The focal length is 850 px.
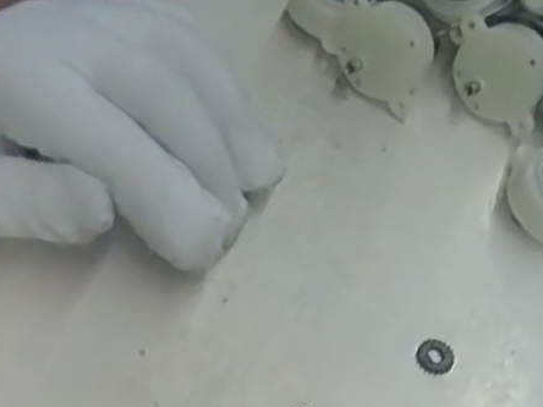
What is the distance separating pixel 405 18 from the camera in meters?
0.285

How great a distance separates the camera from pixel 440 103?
30.6 centimetres

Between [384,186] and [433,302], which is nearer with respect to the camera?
[433,302]

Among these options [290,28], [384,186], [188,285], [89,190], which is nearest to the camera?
[89,190]

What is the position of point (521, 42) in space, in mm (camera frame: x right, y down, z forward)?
(83, -53, 280)

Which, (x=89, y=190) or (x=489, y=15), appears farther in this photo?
(x=489, y=15)

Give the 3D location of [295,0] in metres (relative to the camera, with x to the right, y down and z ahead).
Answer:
(0.009, -0.074, 0.312)

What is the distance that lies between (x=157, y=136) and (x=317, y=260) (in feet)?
0.213

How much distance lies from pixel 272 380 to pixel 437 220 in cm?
8.0

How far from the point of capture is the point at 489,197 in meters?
0.287

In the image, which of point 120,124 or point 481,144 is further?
point 481,144

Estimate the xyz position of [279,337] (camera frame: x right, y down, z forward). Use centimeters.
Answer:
(0.2, 3.9, 24.9)

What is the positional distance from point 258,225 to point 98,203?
0.061 meters

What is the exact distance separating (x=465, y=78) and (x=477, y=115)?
1.4 cm

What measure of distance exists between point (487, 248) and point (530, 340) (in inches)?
1.36

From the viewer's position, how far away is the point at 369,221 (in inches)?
10.88

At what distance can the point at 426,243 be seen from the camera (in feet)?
0.889

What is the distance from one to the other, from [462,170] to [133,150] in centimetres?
11.8

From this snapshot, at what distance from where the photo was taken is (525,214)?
26.6 centimetres

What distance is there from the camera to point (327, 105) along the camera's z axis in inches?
12.03

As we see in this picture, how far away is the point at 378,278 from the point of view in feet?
0.863

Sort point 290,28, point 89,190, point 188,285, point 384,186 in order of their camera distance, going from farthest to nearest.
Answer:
point 290,28 → point 384,186 → point 188,285 → point 89,190

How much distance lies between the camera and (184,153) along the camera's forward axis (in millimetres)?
242
